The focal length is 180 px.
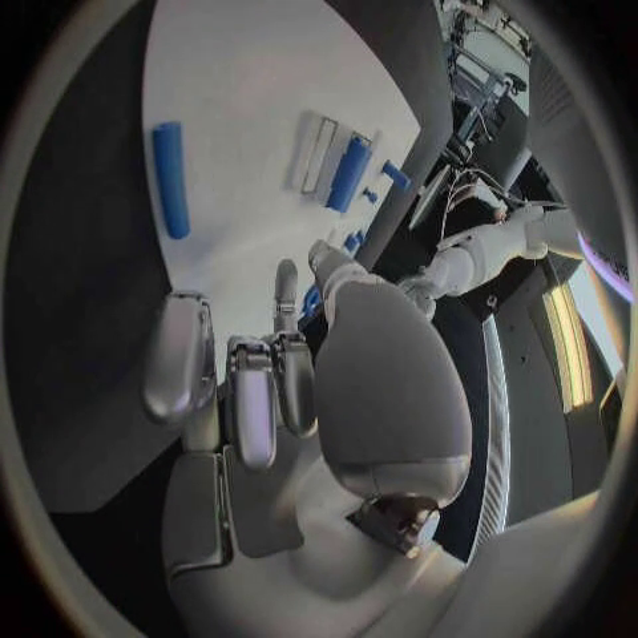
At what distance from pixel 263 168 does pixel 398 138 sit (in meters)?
0.227

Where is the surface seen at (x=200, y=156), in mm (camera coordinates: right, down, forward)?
(-64, -72, 72)

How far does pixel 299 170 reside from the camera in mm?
130

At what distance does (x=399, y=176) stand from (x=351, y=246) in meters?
0.126

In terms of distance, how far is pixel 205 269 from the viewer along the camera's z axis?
127 mm

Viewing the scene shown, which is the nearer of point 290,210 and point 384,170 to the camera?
point 290,210

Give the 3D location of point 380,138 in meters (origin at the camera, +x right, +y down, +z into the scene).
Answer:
(0.083, -0.183, 0.176)

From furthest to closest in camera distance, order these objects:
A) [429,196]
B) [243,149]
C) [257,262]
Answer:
1. [429,196]
2. [257,262]
3. [243,149]

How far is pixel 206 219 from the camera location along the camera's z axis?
0.336 ft

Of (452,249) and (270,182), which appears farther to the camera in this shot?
(452,249)

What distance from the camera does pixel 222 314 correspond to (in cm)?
18.1

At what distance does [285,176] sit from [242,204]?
1.59 inches

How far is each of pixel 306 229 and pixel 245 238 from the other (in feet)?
0.278

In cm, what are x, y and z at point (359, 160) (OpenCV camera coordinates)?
(3.9, -11.2, 13.2)

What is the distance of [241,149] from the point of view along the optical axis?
3.46 inches

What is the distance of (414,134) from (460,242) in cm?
22.3

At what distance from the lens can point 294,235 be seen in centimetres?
19.5

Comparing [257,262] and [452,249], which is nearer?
[257,262]

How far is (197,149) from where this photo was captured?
6.8cm

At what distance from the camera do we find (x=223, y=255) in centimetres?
13.5

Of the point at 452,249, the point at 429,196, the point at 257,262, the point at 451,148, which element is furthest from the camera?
the point at 429,196

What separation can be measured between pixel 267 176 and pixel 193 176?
0.057 metres

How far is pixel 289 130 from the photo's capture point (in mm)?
101
